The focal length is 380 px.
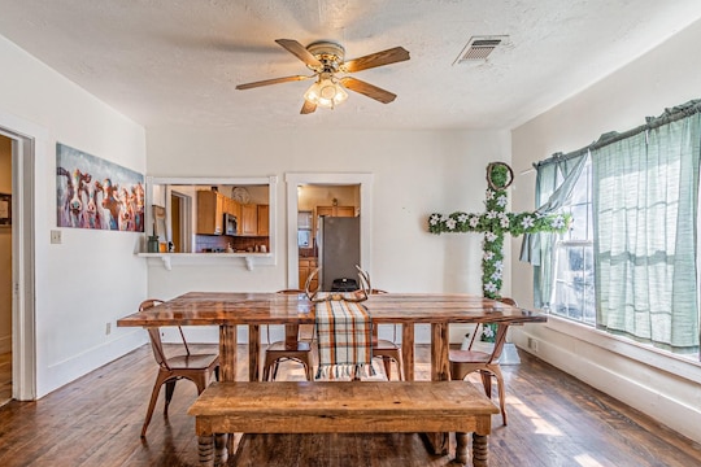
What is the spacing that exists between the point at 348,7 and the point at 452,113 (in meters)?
2.13

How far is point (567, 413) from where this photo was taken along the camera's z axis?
265 centimetres

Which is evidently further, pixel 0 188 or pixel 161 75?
pixel 0 188

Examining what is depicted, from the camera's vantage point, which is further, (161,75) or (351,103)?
(351,103)

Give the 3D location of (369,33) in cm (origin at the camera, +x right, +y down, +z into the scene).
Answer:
(12, -129, 246)

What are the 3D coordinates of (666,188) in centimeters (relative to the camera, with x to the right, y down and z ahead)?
(205, -29, 252)

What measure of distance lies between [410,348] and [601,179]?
6.97 feet

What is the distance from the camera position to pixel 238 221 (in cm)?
650

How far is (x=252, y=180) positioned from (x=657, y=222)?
3758mm

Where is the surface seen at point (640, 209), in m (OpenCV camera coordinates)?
(2.03, -0.16, 2.71)

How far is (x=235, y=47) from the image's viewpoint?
8.57ft

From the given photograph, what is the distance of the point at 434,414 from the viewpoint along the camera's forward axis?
1733mm

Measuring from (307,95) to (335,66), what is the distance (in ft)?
0.86

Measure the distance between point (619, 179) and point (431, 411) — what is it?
7.76ft

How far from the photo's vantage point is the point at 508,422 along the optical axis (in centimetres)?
250

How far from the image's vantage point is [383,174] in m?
4.57

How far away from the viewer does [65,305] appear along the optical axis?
3.05m

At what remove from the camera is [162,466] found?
1.93 metres

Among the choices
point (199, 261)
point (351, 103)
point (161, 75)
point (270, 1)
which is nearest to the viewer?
point (270, 1)

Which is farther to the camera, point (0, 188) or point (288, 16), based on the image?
point (0, 188)

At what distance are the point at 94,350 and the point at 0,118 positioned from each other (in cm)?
208

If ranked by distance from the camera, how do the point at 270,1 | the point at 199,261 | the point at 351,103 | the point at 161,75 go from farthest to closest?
the point at 199,261 → the point at 351,103 → the point at 161,75 → the point at 270,1

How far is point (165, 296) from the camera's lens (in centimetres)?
443
